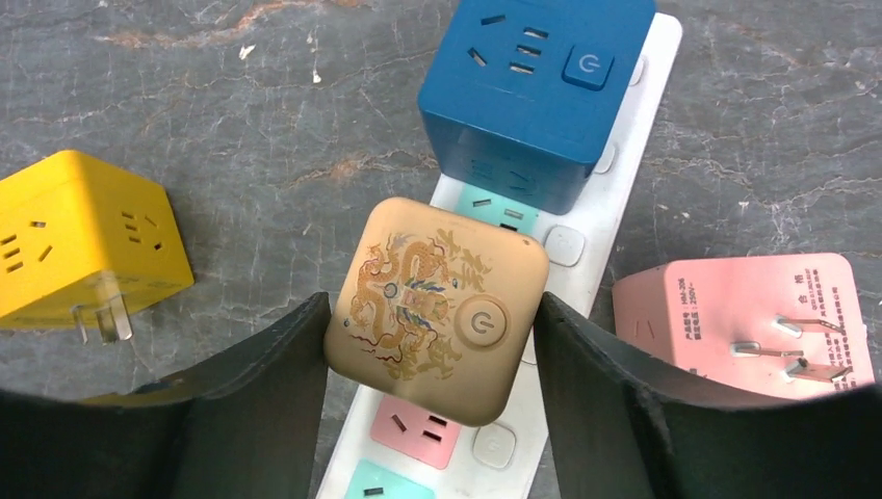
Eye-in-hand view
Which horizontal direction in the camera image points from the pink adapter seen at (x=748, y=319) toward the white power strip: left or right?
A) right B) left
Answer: B) left
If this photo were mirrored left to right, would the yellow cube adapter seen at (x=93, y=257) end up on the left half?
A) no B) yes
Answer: A) no
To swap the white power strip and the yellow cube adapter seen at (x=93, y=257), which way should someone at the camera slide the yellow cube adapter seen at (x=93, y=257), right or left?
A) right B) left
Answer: A) right
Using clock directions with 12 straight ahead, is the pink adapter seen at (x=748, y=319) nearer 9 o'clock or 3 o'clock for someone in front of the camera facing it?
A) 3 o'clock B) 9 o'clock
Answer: B) 9 o'clock
